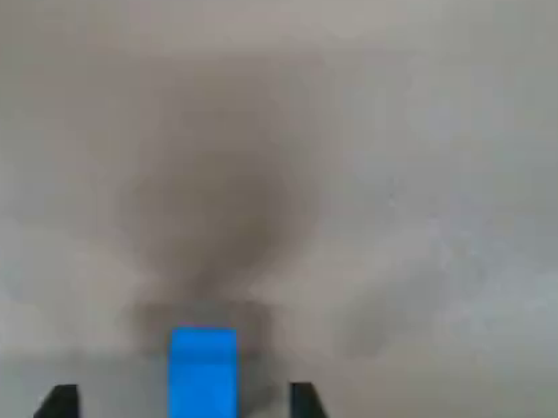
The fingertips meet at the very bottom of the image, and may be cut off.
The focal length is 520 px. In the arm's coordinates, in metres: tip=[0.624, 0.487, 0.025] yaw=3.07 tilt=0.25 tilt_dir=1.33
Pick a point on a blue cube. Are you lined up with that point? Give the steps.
Blue cube: at (204, 395)
Spot straight below the gripper: (188, 398)
Offset right in the image ≈ 0.007 m
Offset up in the image ≈ 0.014 m
Image right, in the arm's axes = (cos(yaw), sin(yaw)) = (cos(3.07), sin(3.07)) = (-0.997, 0.072)
Image up, in the arm's axes = (-sin(yaw), cos(yaw)) = (-0.072, -0.997)
Move = offset right · image right + offset up · image up = 0.007 · (-0.997, 0.072) + 0.014 · (-0.072, -0.997) = (-0.008, -0.013) m
New position = tip + move = (0.624, 0.487) + (-0.008, -0.013) = (0.616, 0.474) m
Distance to move = √((-0.008)² + (-0.013)²) = 0.015 m
Lined up (within 0.02 m)? 0.015 < 0.02, so yes
